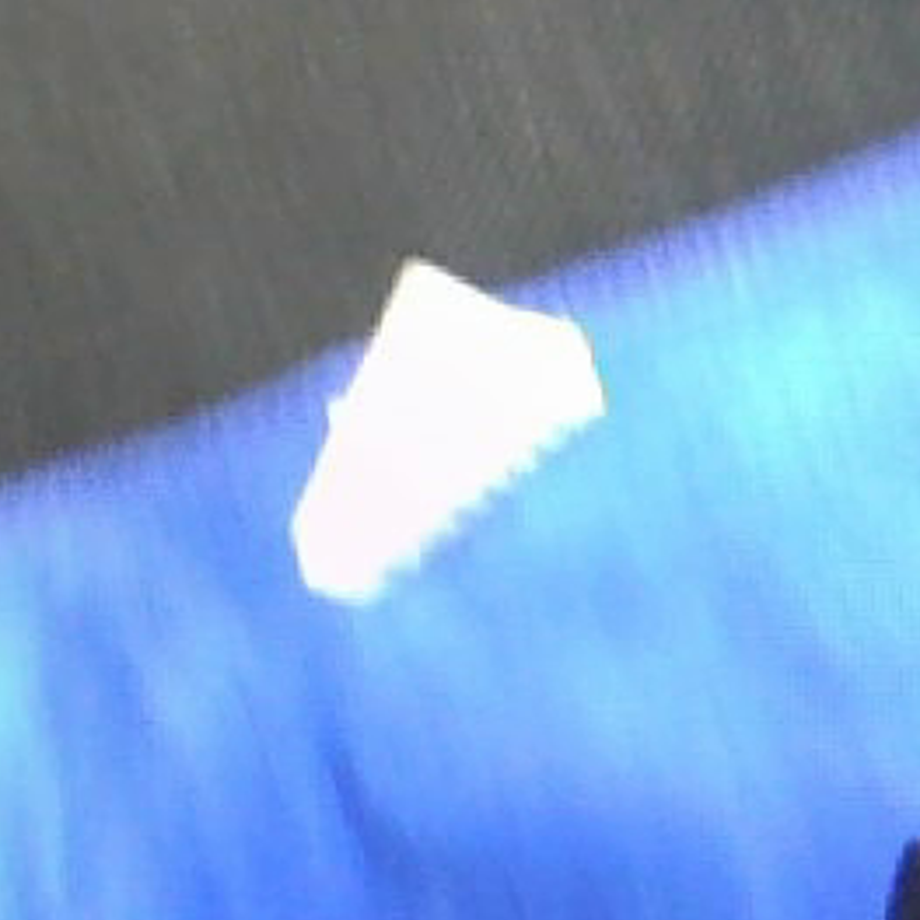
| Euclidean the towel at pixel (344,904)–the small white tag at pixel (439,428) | 0.05m |
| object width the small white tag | 0.02m |
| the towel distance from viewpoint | 0.16m |
